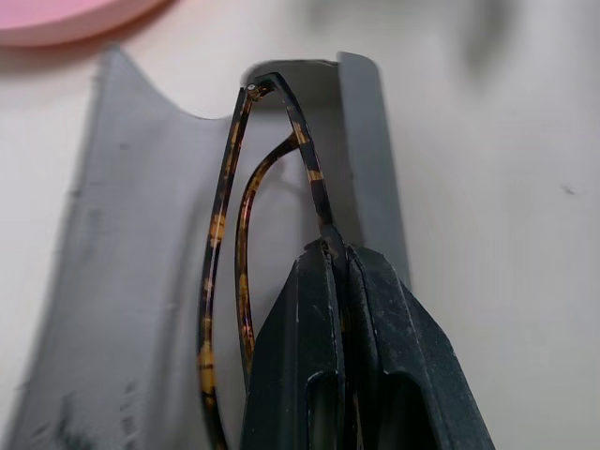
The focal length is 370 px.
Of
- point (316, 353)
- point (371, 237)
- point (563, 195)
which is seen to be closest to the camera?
point (316, 353)

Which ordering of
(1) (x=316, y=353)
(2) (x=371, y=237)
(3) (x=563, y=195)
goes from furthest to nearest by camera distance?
1. (3) (x=563, y=195)
2. (2) (x=371, y=237)
3. (1) (x=316, y=353)

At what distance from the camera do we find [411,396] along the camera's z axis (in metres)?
0.057

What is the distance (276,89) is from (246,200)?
0.040 meters

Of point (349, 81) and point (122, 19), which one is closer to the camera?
point (349, 81)

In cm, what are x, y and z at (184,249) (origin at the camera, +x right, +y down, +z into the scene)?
(-4.5, 0.9, 14.0)

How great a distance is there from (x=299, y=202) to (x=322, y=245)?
2.38 inches

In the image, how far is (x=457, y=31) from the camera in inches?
7.26

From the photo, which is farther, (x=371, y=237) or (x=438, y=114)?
(x=438, y=114)

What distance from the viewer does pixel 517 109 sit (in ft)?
0.536

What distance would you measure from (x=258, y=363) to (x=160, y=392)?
7.3 cm

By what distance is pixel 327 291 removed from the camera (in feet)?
0.236

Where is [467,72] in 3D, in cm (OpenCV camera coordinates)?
(7.8, -7.3, 17.4)

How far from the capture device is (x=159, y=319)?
0.414ft

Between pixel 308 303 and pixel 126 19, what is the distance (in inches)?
7.70

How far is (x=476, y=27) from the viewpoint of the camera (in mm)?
184

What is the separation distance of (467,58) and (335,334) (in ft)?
0.554

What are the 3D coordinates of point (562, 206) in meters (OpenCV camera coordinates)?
(0.102, -0.007, 0.143)

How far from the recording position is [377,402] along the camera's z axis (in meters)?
0.059

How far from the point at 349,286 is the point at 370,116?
6.9cm

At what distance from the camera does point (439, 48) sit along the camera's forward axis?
181 millimetres

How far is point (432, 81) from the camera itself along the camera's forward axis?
0.173 m

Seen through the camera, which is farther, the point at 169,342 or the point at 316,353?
the point at 169,342
